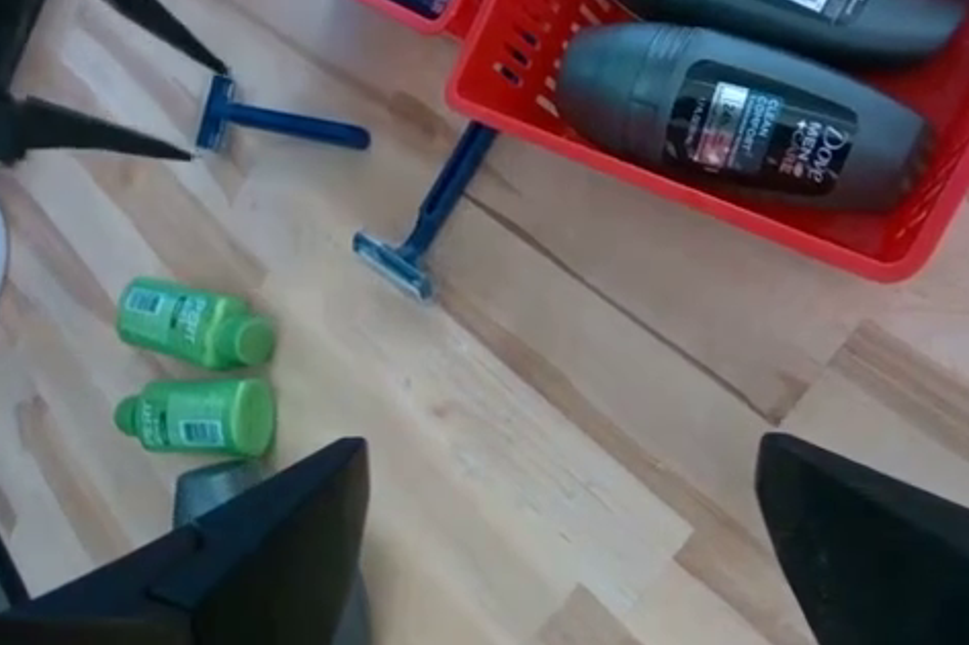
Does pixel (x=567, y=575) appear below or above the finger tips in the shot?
below

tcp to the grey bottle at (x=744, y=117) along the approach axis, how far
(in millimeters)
108 mm

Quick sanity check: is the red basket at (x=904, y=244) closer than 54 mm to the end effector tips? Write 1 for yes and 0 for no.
0

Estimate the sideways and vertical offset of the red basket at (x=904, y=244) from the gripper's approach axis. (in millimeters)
right 84 mm; up 25 mm

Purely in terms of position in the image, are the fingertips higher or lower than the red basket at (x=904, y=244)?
lower

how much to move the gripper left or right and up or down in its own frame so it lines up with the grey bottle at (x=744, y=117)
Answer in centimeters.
right 5.5 cm; up 5.4 cm

